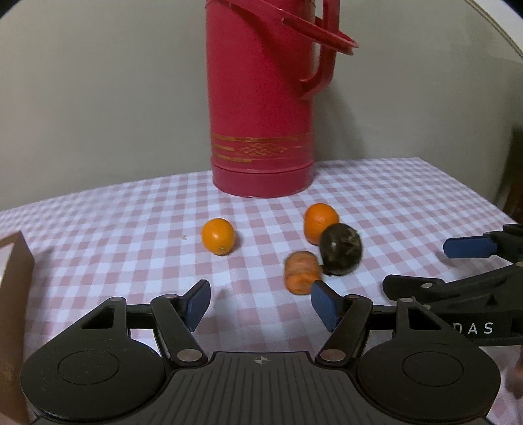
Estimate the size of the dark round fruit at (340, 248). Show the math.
Real span ≈ 4.3 cm
Opposite edges: (336, 223), (345, 275)
Span in the image = sqrt((345 - 336)^2 + (275 - 223)^2) = 53 px
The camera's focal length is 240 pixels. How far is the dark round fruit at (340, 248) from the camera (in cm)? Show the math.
Distance from the camera = focal length * real span / span in the image = 240 * 4.3 / 53 = 19.5 cm
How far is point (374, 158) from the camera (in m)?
0.48
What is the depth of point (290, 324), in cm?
15.9
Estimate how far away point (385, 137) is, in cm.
46.2
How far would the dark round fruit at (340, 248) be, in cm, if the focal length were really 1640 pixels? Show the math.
Distance from the camera = focal length * real span / span in the image = 1640 * 4.3 / 53 = 133.1 cm
